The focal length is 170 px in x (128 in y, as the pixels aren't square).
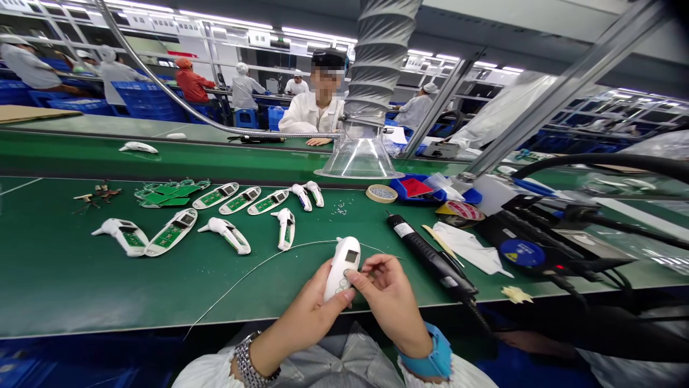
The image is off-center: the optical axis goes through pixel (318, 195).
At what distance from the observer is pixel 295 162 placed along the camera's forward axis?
0.99 metres

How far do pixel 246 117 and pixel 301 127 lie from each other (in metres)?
2.91

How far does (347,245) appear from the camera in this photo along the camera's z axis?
0.24m

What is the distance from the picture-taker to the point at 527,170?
0.46 m

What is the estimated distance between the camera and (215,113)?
3.36 m

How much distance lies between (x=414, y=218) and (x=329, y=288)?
0.31 m

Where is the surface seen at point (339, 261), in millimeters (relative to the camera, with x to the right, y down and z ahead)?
(29, 120, 229)

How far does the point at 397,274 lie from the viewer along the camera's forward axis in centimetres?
21.4

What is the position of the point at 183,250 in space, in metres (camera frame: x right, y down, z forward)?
(-0.229, 0.127, 0.286)

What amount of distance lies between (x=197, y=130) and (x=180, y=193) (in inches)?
22.61

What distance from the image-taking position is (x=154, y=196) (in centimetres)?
37.0

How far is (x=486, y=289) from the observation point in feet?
1.02

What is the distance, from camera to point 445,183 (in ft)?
1.56

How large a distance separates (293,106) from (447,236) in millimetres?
1084

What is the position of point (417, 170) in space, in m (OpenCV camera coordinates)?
(0.587, -0.184, 0.985)

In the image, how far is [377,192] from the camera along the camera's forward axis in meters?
0.50

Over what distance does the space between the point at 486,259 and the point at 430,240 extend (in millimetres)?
101

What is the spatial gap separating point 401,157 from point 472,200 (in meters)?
0.44
